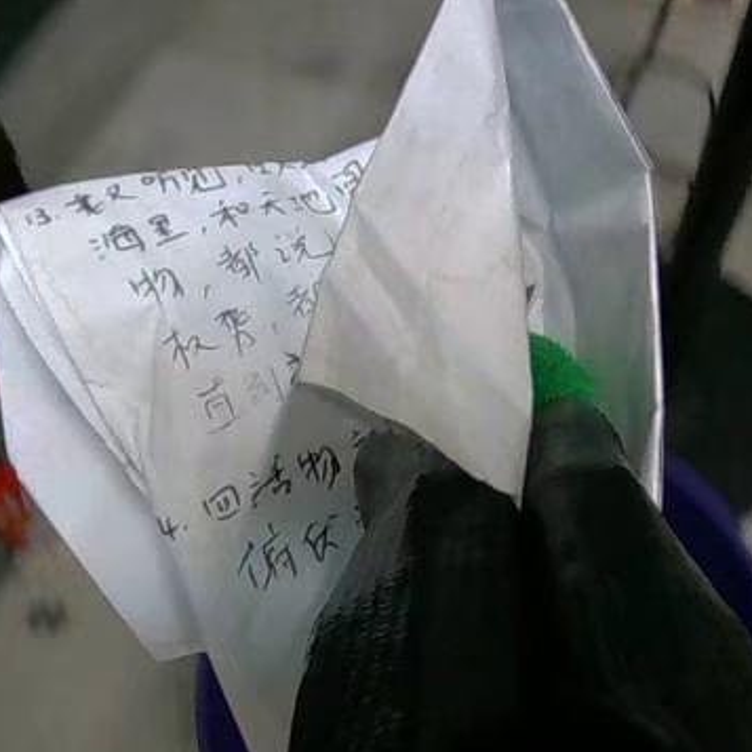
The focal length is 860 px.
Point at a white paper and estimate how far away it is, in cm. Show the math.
Pixel: (180, 439)
Opposite edges: (64, 534), (649, 195)
Size in the image = √((649 − 64)² + (534 − 195)²) = 676 px
Actual size ≈ 8.8 cm
Distance from the camera = focal length × actual size / size in the image = 860 × 8.8 / 676 = 11.2 cm
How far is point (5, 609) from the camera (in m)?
0.709
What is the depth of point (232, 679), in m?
0.100
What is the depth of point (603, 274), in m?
0.126
